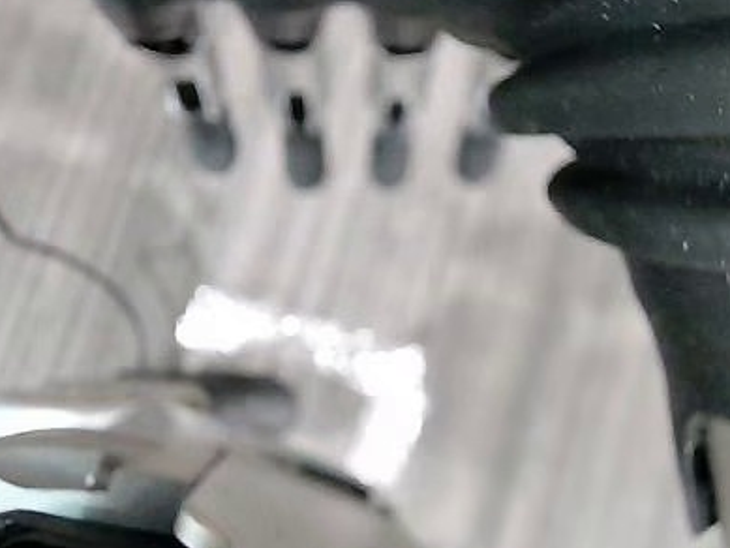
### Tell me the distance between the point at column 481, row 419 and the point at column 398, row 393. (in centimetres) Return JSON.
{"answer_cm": 9}

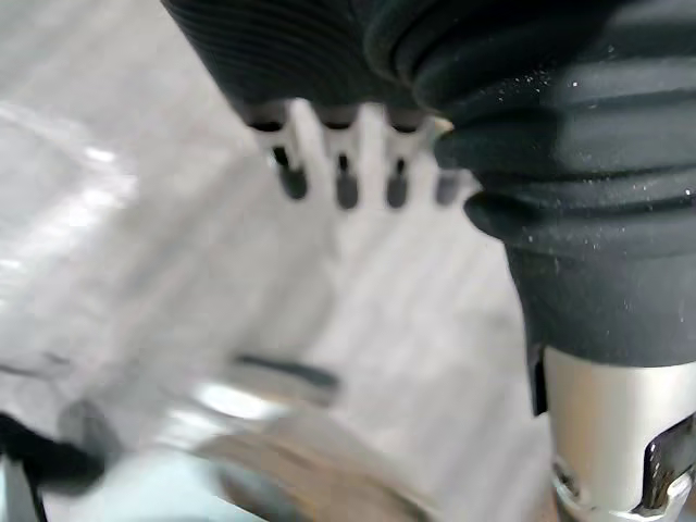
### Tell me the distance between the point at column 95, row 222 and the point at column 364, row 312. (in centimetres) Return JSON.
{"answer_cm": 43}

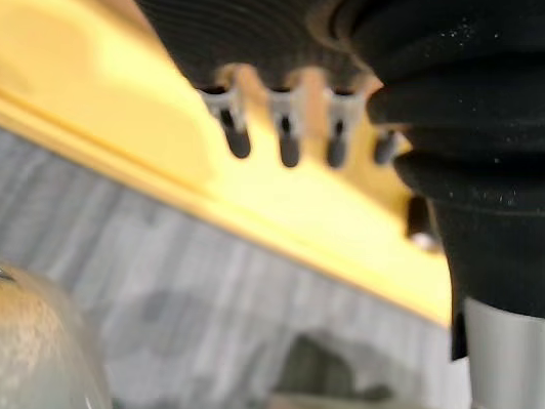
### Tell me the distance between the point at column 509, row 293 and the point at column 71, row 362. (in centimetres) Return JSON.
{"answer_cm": 17}

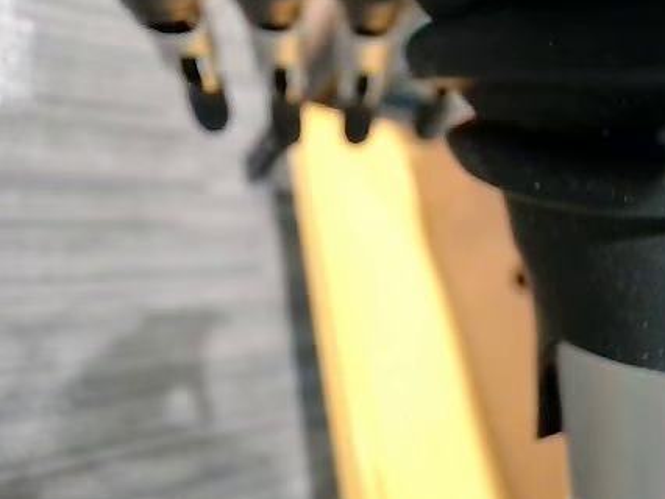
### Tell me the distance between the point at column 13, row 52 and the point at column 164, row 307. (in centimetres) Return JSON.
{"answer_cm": 40}

